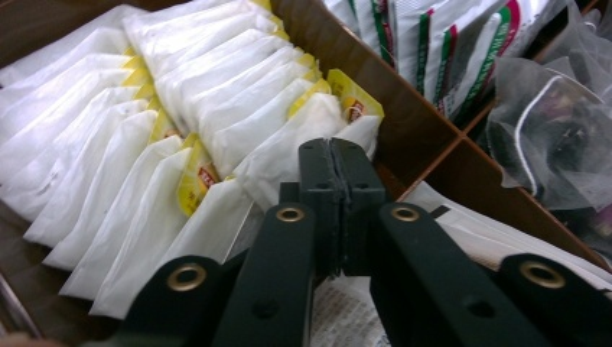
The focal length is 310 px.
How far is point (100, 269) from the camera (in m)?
0.090
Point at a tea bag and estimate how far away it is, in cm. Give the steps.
Location: (84, 284)
Edge pixels: (76, 296), (168, 137)
Span in the image = √((168 − 76)² + (296 − 137)²) = 184 px
Physical span ≈ 5.5 cm
Distance = focal length × physical span ÷ span in the image = 310 × 5.5 ÷ 184 = 9.3 cm
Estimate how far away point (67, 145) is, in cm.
10.1
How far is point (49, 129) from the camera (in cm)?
10.2
